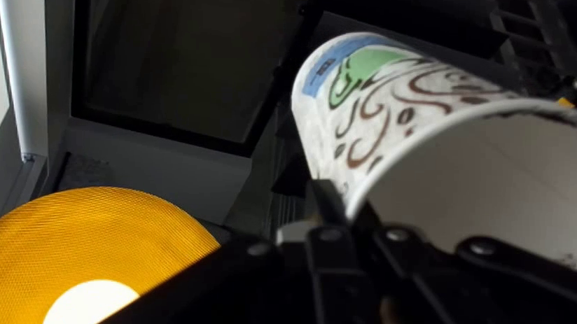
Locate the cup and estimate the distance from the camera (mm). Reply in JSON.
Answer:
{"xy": [444, 152], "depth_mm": 218}

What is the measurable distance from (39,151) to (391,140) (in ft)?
4.872

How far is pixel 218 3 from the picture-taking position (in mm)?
1478

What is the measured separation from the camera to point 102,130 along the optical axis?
5.549ft

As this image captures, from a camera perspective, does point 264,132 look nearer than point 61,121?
No

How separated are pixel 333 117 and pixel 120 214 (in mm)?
791

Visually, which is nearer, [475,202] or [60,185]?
[475,202]

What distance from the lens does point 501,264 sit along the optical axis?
0.118 metres

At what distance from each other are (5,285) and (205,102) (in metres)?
0.998

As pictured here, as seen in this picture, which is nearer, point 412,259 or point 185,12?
point 412,259

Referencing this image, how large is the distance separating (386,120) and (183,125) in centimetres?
164.7

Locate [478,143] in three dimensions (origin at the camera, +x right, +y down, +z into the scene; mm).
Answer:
(73, -7, 207)

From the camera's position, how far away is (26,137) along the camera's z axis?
1373 mm

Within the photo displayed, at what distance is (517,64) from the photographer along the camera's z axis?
274.9cm

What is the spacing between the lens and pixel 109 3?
1.467 m

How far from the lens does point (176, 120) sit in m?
1.738

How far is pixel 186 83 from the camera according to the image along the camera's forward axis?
64.79 inches

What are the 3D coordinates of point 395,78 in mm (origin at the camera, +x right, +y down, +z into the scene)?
(34, -27, 169)
